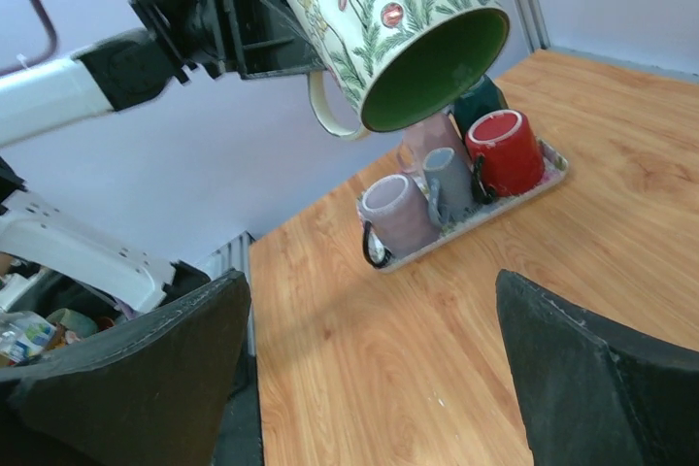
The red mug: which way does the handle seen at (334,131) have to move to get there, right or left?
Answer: right
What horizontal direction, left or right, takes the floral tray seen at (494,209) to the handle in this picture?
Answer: left
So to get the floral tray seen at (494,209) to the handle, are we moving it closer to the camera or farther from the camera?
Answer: closer
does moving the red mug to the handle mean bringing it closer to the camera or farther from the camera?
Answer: closer
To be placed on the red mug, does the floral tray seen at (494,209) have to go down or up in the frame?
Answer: up
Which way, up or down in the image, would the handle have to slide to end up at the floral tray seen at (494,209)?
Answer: down
